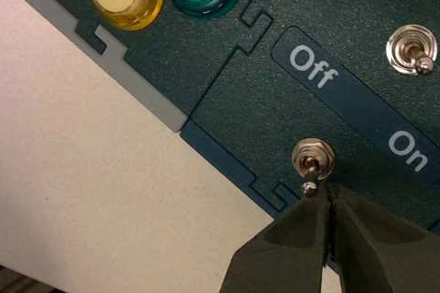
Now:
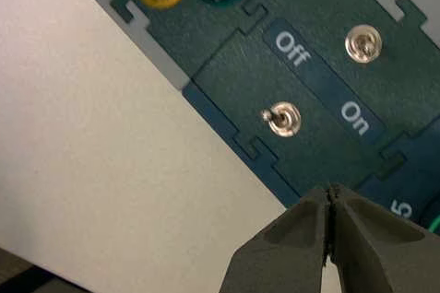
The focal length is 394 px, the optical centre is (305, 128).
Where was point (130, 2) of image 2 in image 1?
[99, 27]
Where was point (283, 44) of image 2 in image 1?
[300, 61]
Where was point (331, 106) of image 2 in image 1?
[374, 137]
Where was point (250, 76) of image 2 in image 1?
[262, 107]
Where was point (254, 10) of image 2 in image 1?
[254, 20]
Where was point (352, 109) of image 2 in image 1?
[404, 139]
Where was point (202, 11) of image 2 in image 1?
[188, 28]
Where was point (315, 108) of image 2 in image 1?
[352, 141]
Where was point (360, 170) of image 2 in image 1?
[421, 218]
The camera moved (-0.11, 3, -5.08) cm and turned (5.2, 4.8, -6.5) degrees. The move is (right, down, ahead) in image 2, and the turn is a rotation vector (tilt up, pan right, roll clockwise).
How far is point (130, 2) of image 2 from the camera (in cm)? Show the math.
Match in image 1: (99, 27)
Lens distortion: small
With the camera's turn undone = (99, 27) rotated by (-5.2, -4.8, 6.5) degrees = (72, 36)
Shift in x = 72 - 130 = -58 px
Pixels from centre = 72 - 305 = -233 px
Depth = (focal length * move right - pixels from centre * move ahead) / shift = (394 * (-0.11) - (-233) * (-5.08)) / (-58) = (-43.34 - 1183.64) / (-58) = -1226.98 / (-58) = 21.2 cm
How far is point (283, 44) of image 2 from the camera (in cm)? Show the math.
Match in image 1: (300, 61)
Lens distortion: small
With the camera's turn undone = (300, 61) rotated by (-5.2, -4.8, 6.5) degrees = (273, 95)
Shift in y = 95 - 44 = 51 px
Pixels from centre = 95 - 128 = -33 px
Depth = (focal length * move down - pixels from centre * move ahead) / shift = (394 * 3 - (-33) * (-5.08)) / 51 = (1182 - 167.64) / 51 = 1014.36 / 51 = 19.9 cm
